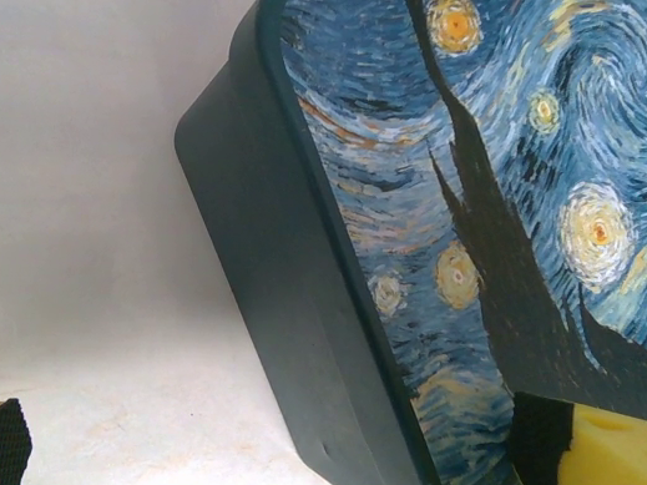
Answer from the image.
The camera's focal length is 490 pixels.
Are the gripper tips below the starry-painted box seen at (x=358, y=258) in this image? Yes.
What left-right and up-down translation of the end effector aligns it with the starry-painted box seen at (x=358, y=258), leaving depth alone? Move 1.5cm to the right and 3.4cm up to align with the starry-painted box seen at (x=358, y=258).
